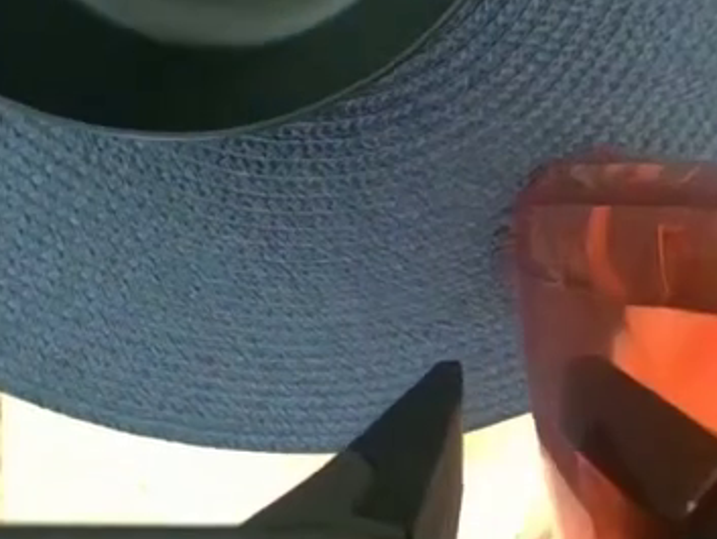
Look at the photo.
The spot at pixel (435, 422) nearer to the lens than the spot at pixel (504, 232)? Yes
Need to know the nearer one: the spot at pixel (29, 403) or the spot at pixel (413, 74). The spot at pixel (413, 74)
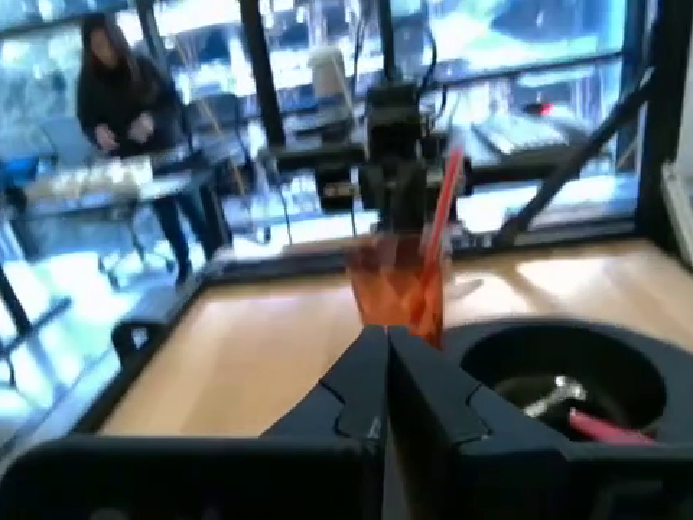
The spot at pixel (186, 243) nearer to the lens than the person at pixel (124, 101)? No
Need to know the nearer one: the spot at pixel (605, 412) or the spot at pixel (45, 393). The spot at pixel (605, 412)
